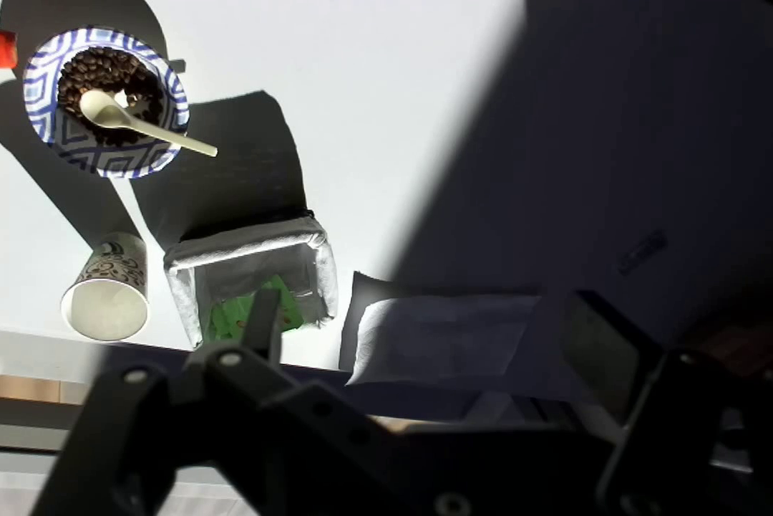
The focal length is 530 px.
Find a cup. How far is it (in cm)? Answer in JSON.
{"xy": [104, 302], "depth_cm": 59.9}
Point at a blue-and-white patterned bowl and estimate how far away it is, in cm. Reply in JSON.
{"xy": [132, 160], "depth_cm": 54.7}
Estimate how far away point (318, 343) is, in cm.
78.9
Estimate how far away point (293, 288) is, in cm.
65.6
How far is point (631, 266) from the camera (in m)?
0.778
